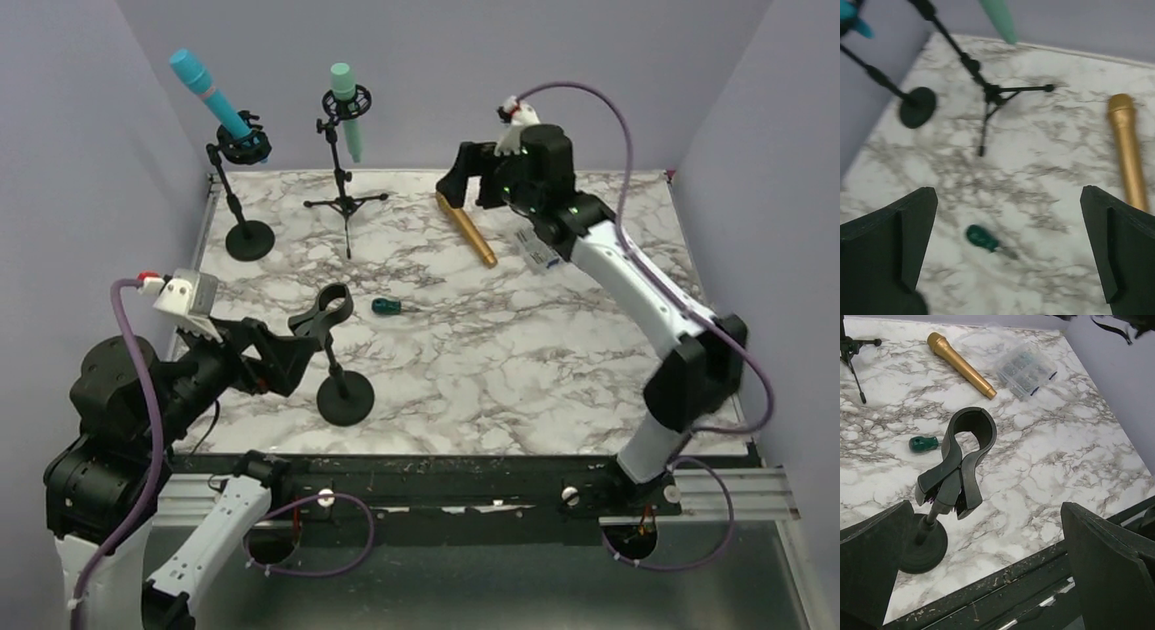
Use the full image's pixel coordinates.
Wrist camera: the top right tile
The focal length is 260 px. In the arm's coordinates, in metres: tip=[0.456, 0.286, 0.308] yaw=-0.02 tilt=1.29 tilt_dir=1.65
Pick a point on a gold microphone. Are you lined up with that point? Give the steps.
Gold microphone: at (1127, 149)
Going straight down, the gripper lands at: (1076, 240)
Offset right in the picture ≈ 0.093 m
Offset up in the picture ≈ 0.124 m
Picture right, in the arm's axes = (cos(yaw), sin(yaw)) = (cos(-0.02), sin(-0.02)) = (1.000, -0.020)
Picture up, in the arm's axes = (-sin(yaw), cos(yaw)) = (0.020, 1.000)
Move = offset right × picture right + offset up × picture up = 0.093 × (1.000, -0.020) + 0.124 × (0.020, 1.000) = (0.095, 0.122) m
Target = tip + move = (0.456, 0.286) + (0.095, 0.122) = (0.551, 0.408) m
Length of the move = √(0.095² + 0.122²) = 0.155 m
Lined up (within 0.02 m)? 0.155 ≥ 0.02, so no
